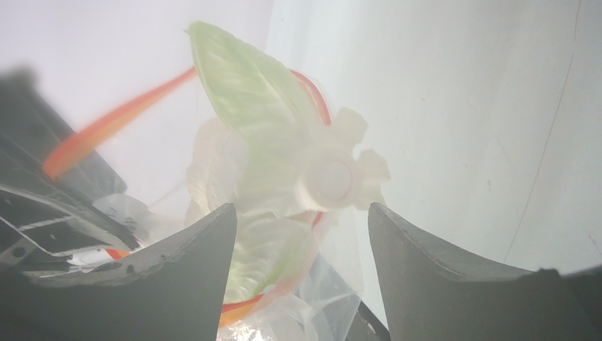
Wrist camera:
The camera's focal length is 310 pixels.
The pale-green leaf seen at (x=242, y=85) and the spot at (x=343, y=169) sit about six centimetres from each other.
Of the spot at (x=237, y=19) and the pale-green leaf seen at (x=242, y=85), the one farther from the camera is the spot at (x=237, y=19).
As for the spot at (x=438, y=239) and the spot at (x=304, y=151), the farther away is the spot at (x=304, y=151).
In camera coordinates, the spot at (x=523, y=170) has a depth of twenty-two centimetres.
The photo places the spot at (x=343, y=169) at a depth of fourteen centimetres.
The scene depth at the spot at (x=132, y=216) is fifteen centimetres.
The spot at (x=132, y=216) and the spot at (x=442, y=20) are thirty-one centimetres apart.
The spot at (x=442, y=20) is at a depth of twenty-nine centimetres.
